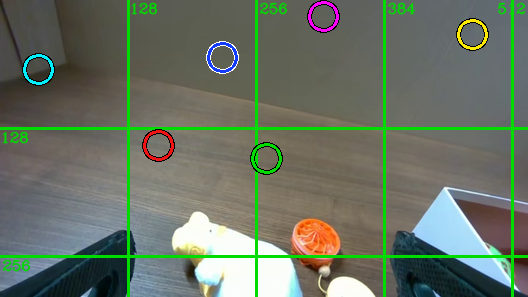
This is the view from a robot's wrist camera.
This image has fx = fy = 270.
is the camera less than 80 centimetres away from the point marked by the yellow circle yes
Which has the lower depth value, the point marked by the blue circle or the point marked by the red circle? the point marked by the red circle
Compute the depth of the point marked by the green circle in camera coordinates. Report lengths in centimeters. roughly 44.4 centimetres
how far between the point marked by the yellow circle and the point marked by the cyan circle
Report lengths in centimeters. roughly 88.5 centimetres
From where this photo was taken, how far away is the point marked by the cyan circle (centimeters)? roughly 57.5 centimetres
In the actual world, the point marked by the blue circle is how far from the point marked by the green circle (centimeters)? roughly 27.4 centimetres
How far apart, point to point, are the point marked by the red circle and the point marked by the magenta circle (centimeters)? roughly 38.8 centimetres
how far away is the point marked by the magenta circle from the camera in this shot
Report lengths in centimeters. roughly 51.4 centimetres
